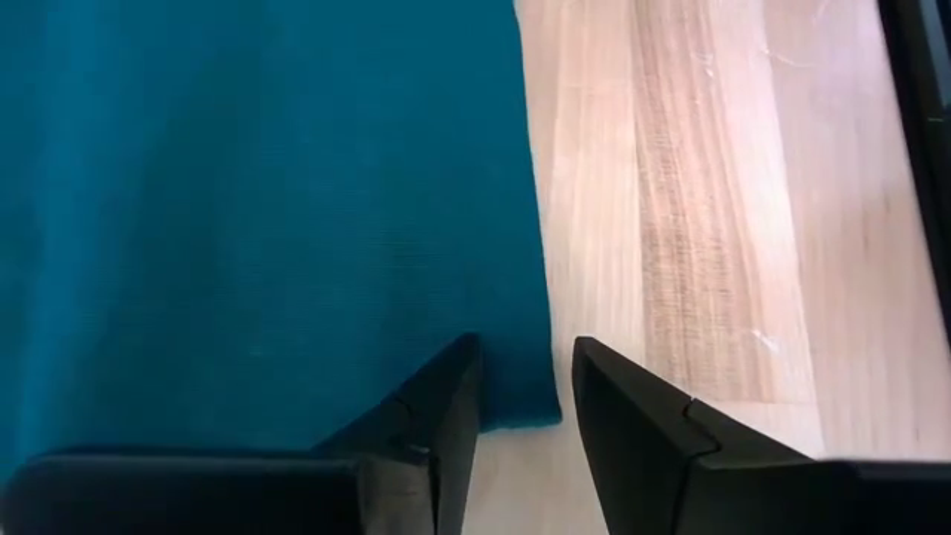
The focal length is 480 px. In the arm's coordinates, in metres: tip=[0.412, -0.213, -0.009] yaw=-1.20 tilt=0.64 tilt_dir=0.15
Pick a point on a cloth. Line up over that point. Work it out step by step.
Cloth: at (269, 208)
Spot straight below the gripper: (520, 358)
Error right in the image ~ -0.061 m
Error up in the image ~ 0.034 m
Image right, in the arm's axes = (cos(yaw), sin(yaw)) = (cos(-1.20), sin(-1.20)) = (0.362, -0.932)
Image up, in the arm's axes = (-sin(yaw), cos(yaw)) = (0.932, 0.362)
Move = error right * image right + error up * image up = -0.061 * (0.362, -0.932) + 0.034 * (0.932, 0.362) = (0.010, 0.069) m
New position = tip + move = (0.412, -0.213) + (0.010, 0.069) = (0.422, -0.144) m
Distance to move = sqrt(0.010**2 + 0.069**2) = 0.070 m
Lined up to begin with (within 0.02 m)? 0.070 >= 0.02, so no
